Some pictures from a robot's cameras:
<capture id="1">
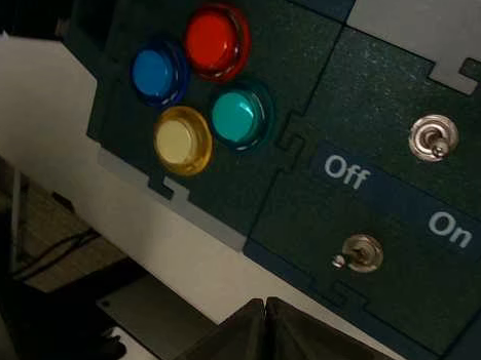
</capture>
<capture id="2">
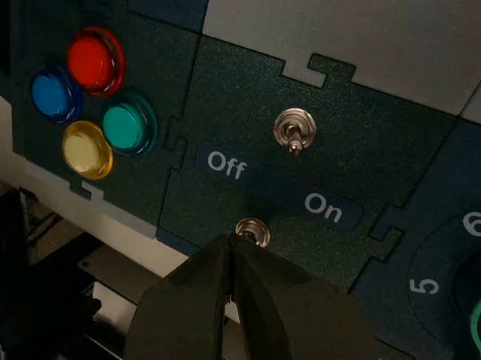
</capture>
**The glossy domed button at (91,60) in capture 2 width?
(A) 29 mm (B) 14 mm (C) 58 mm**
(A) 29 mm

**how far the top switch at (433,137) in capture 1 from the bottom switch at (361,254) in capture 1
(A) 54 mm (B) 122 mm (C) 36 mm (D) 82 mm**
(A) 54 mm

